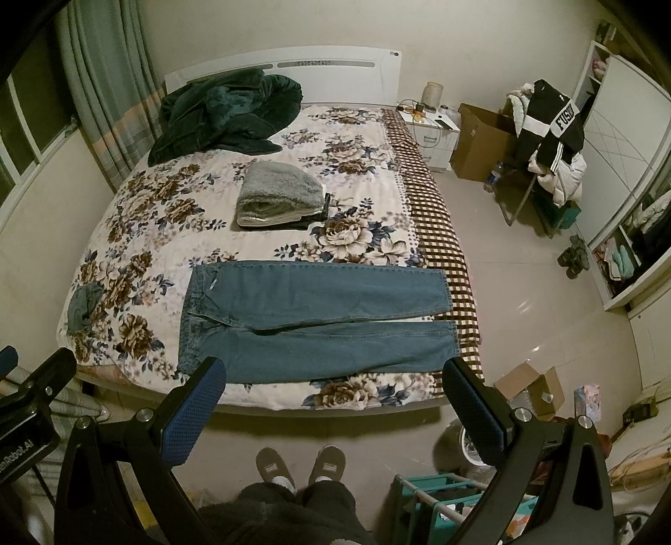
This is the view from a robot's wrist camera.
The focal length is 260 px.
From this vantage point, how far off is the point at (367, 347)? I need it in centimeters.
around 69.3 centimeters

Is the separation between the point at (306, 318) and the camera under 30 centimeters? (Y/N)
N

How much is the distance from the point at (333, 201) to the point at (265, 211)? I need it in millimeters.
around 274 millimeters

